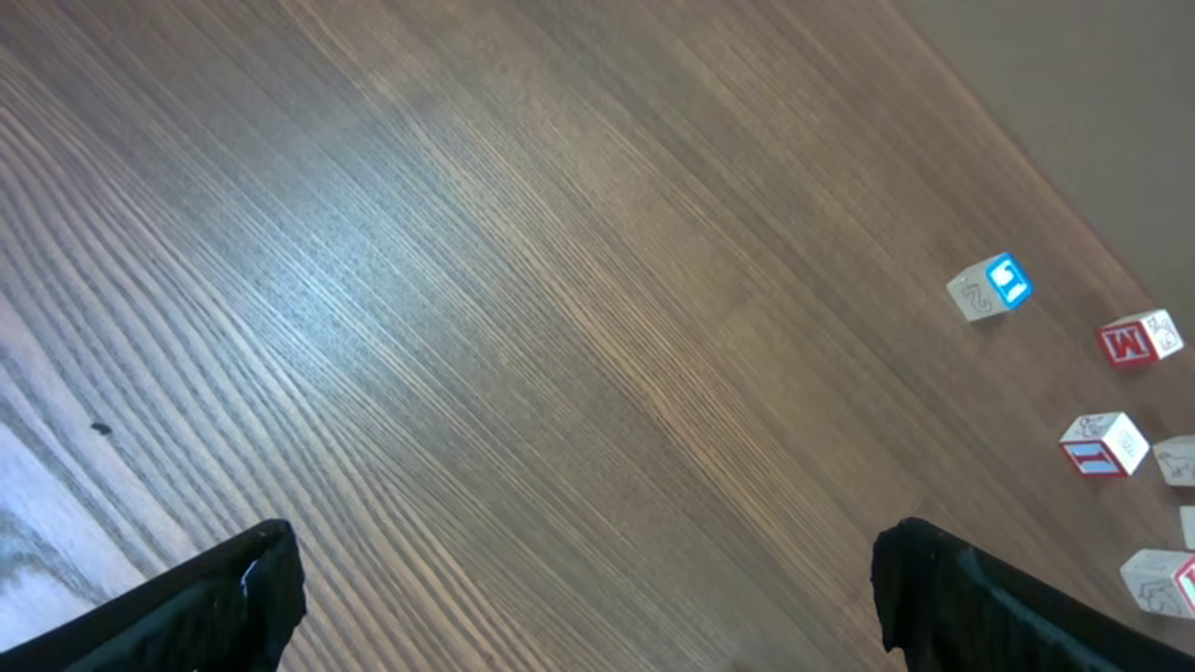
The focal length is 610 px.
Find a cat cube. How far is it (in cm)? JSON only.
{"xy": [1139, 338], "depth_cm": 42.3}
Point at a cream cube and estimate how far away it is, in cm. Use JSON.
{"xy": [1160, 570], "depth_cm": 38.1}
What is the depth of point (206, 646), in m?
0.073
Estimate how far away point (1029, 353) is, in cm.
42.0
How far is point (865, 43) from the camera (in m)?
0.449
